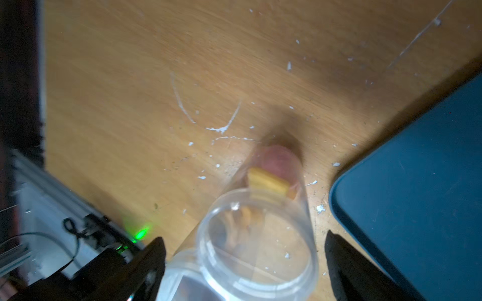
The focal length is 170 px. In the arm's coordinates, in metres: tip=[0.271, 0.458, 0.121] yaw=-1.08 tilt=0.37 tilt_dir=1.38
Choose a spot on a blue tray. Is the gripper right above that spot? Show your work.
Blue tray: at (405, 201)
Spot straight below the gripper: (272, 172)
Gap right in the image ≈ 0.130 m
Gap up in the image ≈ -0.013 m
Image right, in the arm's axes = (cos(yaw), sin(yaw)) = (cos(-1.08), sin(-1.08)) = (0.471, -0.882)
Image up, in the arm's axes = (-sin(yaw), cos(yaw)) = (0.882, 0.471)
Move = gap right * image right + gap up * image up = 0.130 * (0.471, -0.882) + (-0.013) * (0.882, 0.471) = (0.050, -0.121) m
Target = tip + move = (0.271, 0.458) + (0.050, -0.121) = (0.321, 0.337) m
Length of the move = sqrt(0.050^2 + (-0.121)^2) = 0.131 m
Lined up (within 0.02 m)? 0.131 >= 0.02, so no
